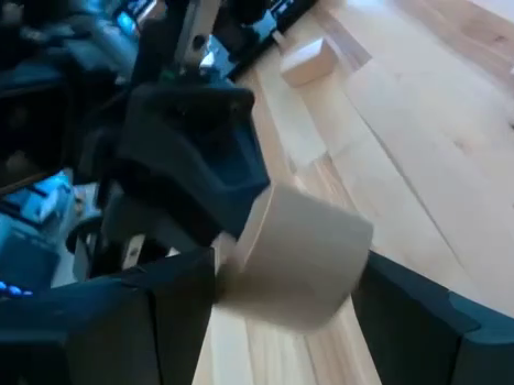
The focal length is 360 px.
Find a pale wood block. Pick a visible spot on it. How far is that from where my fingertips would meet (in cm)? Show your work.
Where the fingertips would meet: pixel (280, 264), depth ~ 11.0 cm
Pale wood block: pixel (308, 62), depth ~ 41.9 cm
Ahead = object depth - fingertip depth = 41.9 - 11.0 = 30.9 cm
Right of the fingertips ~ 6.2 cm
Down from the fingertips ~ -18.4 cm
Straight-line distance = sqrt(ahead**2 + right**2 + down**2) = sqrt(30.9**2 + 6.2**2 + (-18.4)**2) = 36.5 cm
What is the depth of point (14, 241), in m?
3.183
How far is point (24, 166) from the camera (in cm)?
14.0
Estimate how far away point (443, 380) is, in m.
0.061
